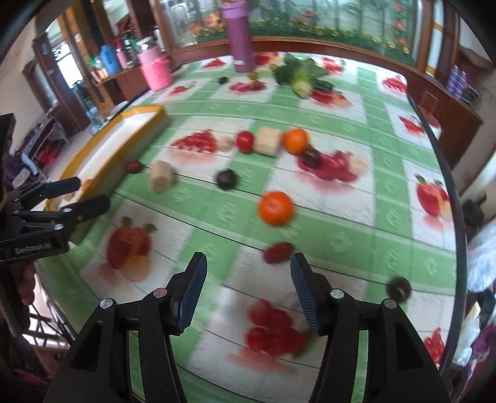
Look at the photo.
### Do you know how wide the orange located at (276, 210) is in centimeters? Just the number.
3.4

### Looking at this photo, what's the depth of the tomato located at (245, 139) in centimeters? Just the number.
23.3

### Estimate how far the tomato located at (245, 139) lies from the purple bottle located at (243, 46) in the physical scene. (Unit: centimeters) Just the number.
35.6

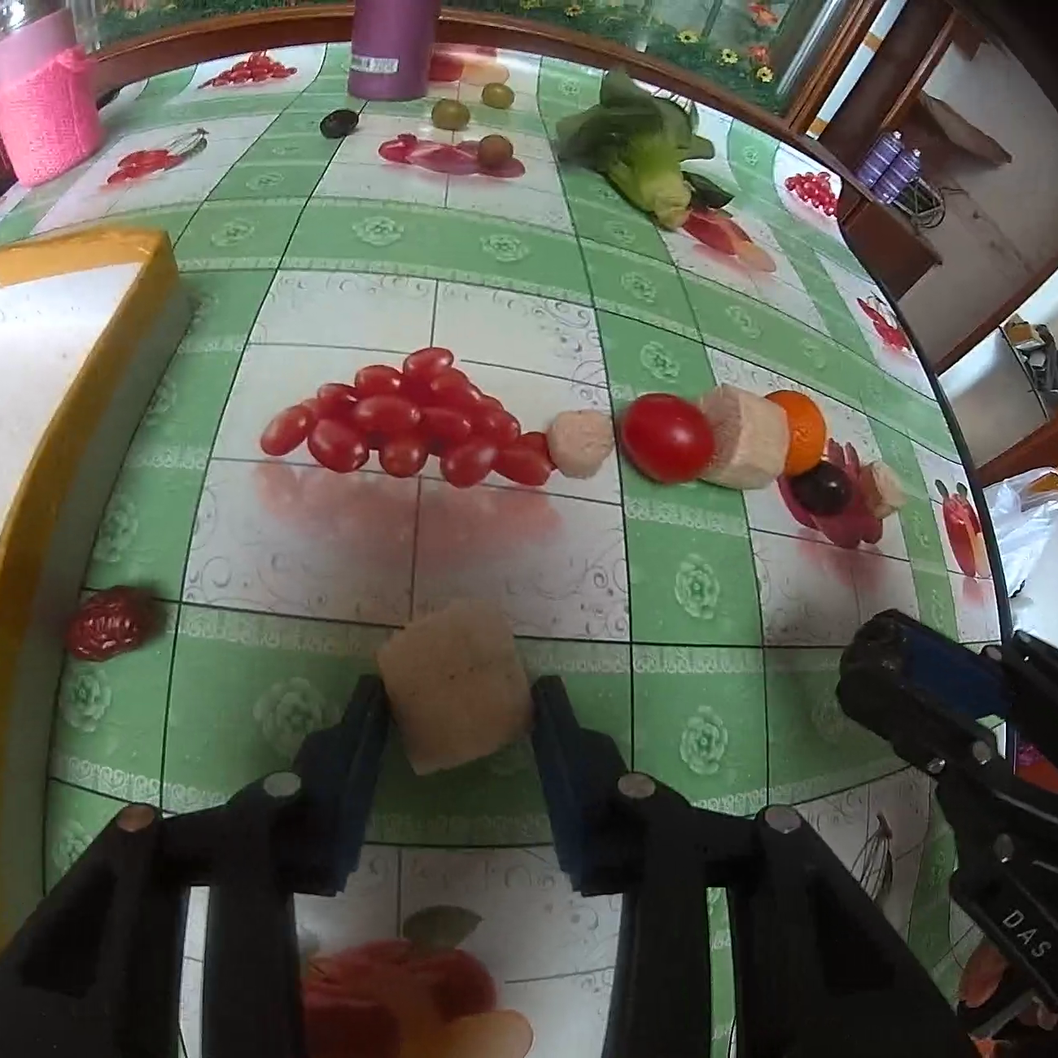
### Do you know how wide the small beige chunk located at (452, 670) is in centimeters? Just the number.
3.1

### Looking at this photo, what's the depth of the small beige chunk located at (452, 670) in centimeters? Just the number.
11.0

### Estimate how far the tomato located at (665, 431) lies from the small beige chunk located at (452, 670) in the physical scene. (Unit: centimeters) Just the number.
9.9

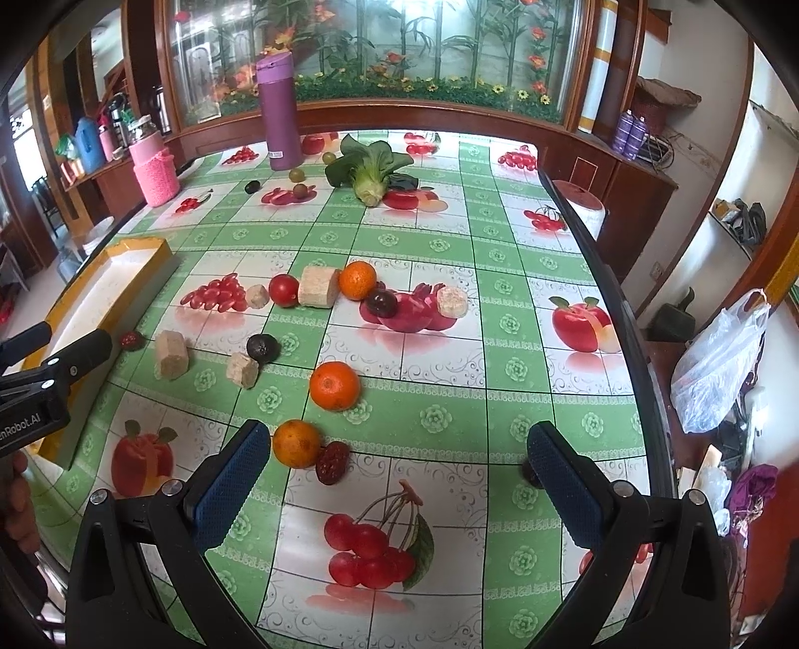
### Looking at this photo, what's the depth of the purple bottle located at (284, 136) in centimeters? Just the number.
42.1

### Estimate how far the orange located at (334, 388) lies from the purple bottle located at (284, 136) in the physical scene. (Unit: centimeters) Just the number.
46.0

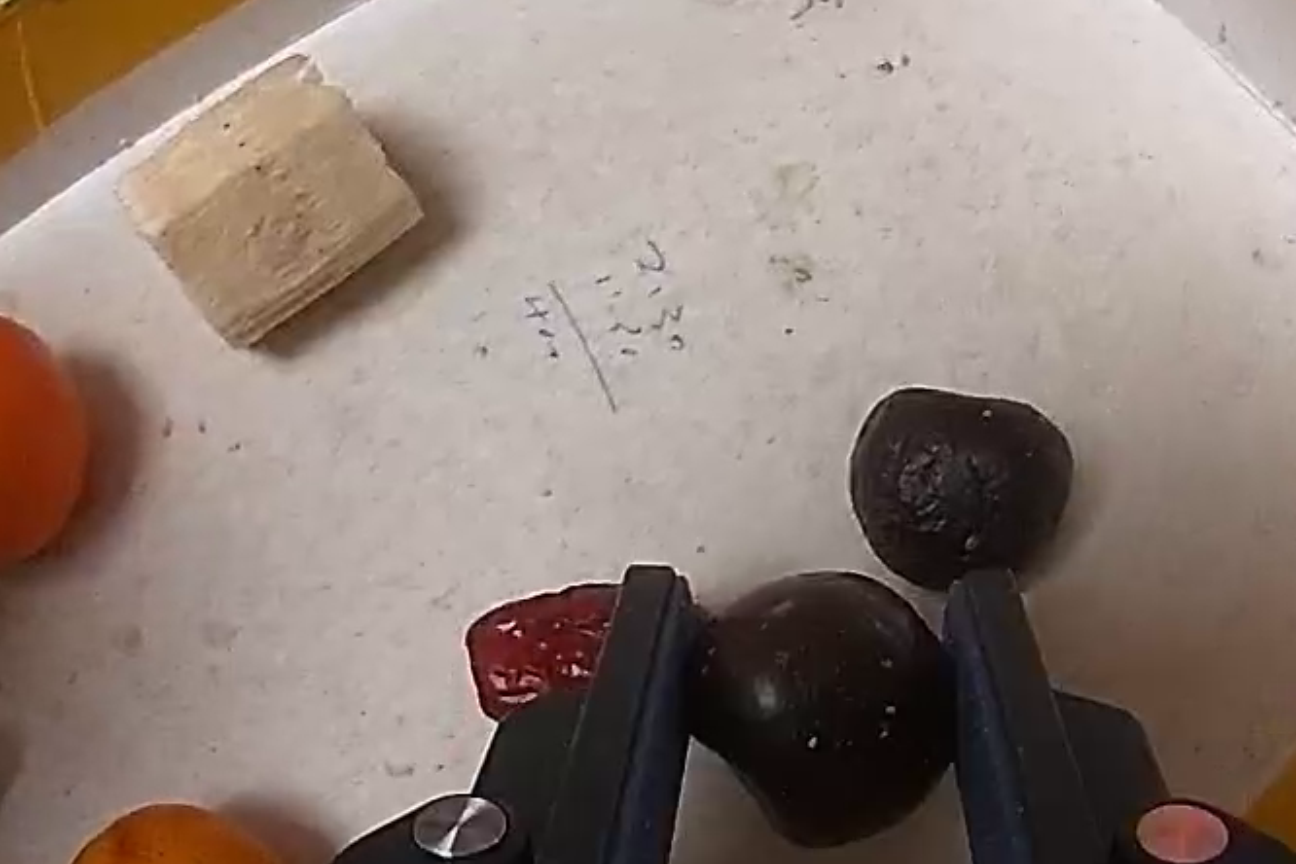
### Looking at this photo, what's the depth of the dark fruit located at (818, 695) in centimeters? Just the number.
10.6

